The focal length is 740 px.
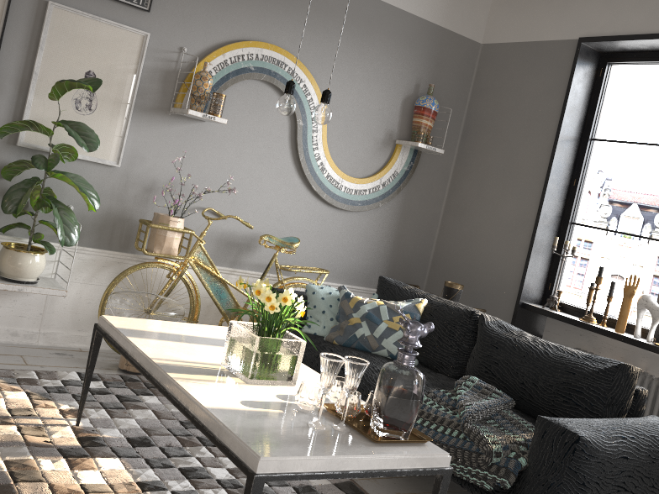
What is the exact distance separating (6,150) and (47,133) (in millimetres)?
283

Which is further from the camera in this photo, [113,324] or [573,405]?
[573,405]

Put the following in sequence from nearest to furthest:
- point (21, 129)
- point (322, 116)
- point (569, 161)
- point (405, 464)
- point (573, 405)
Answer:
point (405, 464) → point (322, 116) → point (573, 405) → point (21, 129) → point (569, 161)

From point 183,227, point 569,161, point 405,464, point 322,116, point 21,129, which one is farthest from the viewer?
point 569,161

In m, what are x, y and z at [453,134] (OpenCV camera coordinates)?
(0.97, -0.87, 5.75)

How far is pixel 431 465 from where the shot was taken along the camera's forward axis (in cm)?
236

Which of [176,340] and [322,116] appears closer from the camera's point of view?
[322,116]

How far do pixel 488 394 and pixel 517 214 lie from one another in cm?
210

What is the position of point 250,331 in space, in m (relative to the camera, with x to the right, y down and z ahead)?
(-0.30, 0.32, 2.84)

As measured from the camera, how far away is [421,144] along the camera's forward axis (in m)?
5.25

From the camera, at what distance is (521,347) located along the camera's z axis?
3654 mm

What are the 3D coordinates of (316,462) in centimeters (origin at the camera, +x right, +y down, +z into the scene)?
(-4, 60, 210)

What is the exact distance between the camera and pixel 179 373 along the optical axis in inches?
102

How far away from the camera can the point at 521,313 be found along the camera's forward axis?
200 inches

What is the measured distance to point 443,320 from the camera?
4.09 m

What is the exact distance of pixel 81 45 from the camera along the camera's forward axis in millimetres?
4092

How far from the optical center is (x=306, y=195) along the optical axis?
5.11 metres

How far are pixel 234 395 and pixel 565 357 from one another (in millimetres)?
1729

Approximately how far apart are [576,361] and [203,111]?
259cm

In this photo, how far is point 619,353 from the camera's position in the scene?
15.6ft

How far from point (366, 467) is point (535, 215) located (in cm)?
328

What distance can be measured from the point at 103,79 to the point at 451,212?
280cm

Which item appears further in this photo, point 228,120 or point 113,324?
point 228,120
